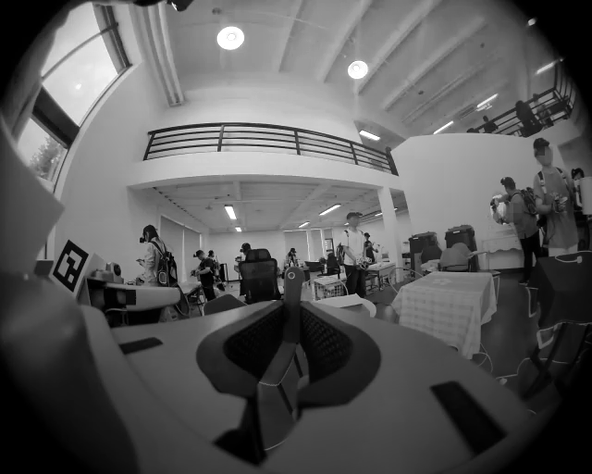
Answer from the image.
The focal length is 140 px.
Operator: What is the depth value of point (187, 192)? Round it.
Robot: 2.8m.
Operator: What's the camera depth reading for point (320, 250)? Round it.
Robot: 6.4m.
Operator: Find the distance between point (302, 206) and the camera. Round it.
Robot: 4.7m.
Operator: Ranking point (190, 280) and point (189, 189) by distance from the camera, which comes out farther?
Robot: Point (190, 280).
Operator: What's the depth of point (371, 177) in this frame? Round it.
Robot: 3.0m.
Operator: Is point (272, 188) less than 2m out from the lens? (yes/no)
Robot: No.
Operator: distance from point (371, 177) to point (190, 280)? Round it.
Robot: 6.8m.
